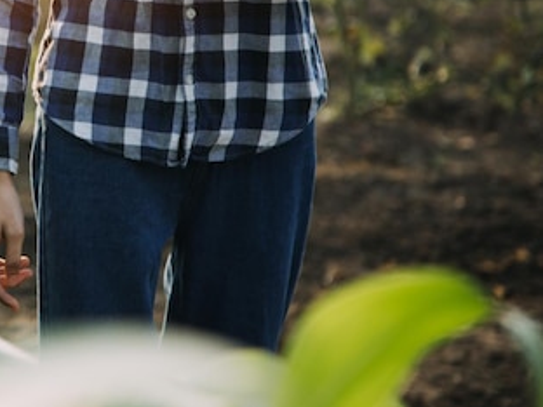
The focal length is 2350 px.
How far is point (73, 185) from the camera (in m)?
2.810
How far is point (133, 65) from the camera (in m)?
2.817
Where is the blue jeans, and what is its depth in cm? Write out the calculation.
Location: (185, 216)
Opposite edges: (39, 230), (303, 244)
Span in the image = √((303 − 39)² + (244 − 230)²) = 264 px
True span ≈ 32.0 cm
Distance = focal length × true span ÷ span in the image = 2350 × 32.0 ÷ 264 = 284.8 cm
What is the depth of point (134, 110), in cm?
279.6
